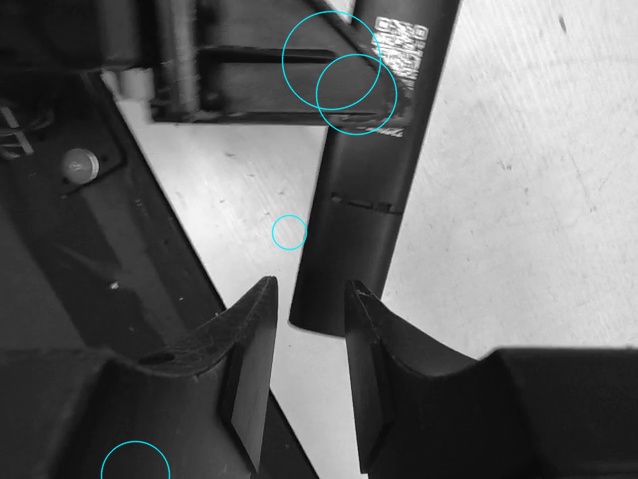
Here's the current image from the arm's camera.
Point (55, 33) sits 13.6 cm from the camera.
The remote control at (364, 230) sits 16.3 cm from the camera.
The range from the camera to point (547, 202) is 31.9 cm.
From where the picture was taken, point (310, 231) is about 16.8 cm away.
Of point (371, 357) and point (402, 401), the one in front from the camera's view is point (402, 401).
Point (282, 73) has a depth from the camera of 14.0 cm.
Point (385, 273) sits 17.2 cm from the camera.
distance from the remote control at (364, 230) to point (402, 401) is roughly 10.7 cm
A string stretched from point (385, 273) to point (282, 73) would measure 9.1 cm.
